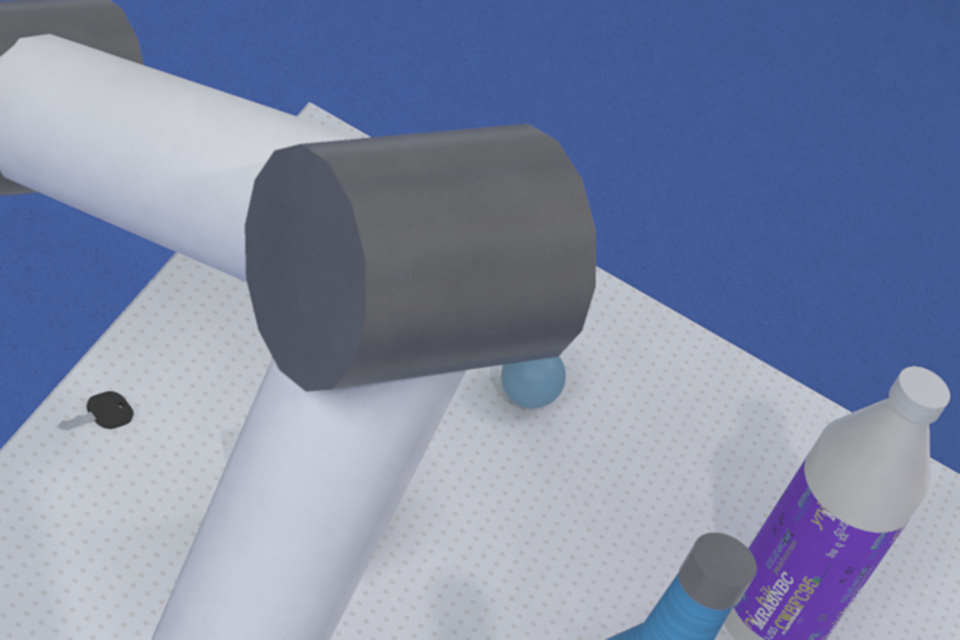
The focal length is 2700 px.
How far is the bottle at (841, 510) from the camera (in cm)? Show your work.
Actual span: about 6.6 cm
Endpoints: (792, 479), (892, 543)
Span in the image = sqrt((892 - 792)^2 + (543 - 479)^2) = 119 px
Distance from the camera = focal length * actual span / span in the image = 2700 * 6.6 / 119 = 149.7 cm
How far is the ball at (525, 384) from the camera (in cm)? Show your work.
Actual span: about 3.7 cm
Endpoints: (504, 388), (565, 379)
Span in the image = sqrt((565 - 504)^2 + (388 - 379)^2) = 62 px
Distance from the camera = focal length * actual span / span in the image = 2700 * 3.7 / 62 = 161.1 cm
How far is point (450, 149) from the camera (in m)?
0.91
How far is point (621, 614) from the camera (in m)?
1.56
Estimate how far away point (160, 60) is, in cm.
308.1
